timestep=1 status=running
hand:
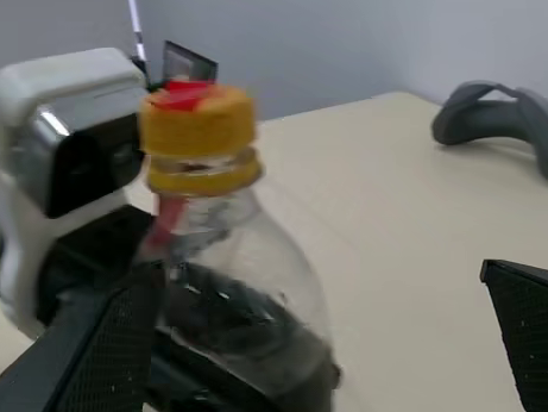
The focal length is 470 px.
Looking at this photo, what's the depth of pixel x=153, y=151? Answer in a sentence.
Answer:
The camera sees pixel x=153, y=151 at a depth of 11.0 cm.
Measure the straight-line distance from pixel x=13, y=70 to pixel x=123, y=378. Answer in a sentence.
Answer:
The distance of pixel x=13, y=70 from pixel x=123, y=378 is about 9.0 cm.
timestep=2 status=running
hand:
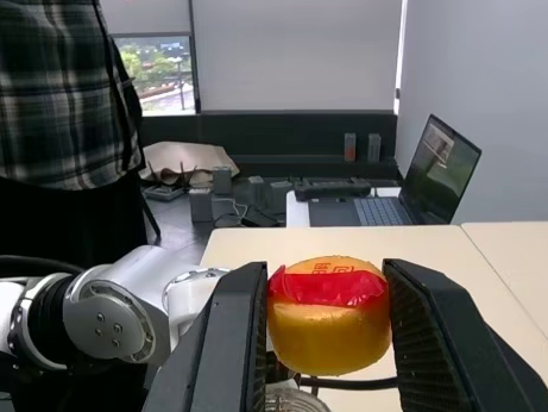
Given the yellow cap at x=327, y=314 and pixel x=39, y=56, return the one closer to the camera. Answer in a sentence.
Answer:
The yellow cap at x=327, y=314 and pixel x=39, y=56 differ in depth, and the closer of them is the yellow cap at x=327, y=314.
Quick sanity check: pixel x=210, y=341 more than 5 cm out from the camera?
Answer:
yes
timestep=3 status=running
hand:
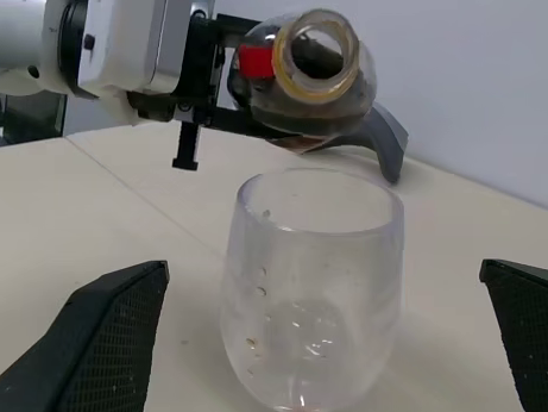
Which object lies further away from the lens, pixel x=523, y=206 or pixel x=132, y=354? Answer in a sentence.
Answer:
From the camera's viewpoint, the farther of pixel x=523, y=206 and pixel x=132, y=354 is pixel x=523, y=206.
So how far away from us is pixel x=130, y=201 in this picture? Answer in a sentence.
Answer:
The camera is separated from pixel x=130, y=201 by 52.9 cm.
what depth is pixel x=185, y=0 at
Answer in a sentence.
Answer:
Pixel x=185, y=0 lies at roughly 16.5 cm from the camera.
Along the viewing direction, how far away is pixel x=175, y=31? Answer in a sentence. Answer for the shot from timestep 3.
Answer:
Pixel x=175, y=31 appears at a camera distance of 16.7 cm.
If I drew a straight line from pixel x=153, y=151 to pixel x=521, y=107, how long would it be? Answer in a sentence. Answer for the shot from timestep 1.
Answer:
Pixel x=153, y=151 and pixel x=521, y=107 sit about 52.4 cm from each other.
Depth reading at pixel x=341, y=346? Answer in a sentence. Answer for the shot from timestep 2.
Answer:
Along the camera's viewing axis, pixel x=341, y=346 is 9.0 cm out.
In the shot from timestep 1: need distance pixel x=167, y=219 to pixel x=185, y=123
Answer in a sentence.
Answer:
Taking depth into account, pixel x=167, y=219 and pixel x=185, y=123 are 3.0 cm apart.
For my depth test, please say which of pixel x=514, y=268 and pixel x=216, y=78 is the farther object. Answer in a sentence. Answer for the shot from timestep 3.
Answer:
Checking pixel x=514, y=268 against pixel x=216, y=78, the farther from the camera turns out to be pixel x=216, y=78.
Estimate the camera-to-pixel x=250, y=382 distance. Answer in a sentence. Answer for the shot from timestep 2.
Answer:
The estimated depth of pixel x=250, y=382 from the camera is 6.2 cm.
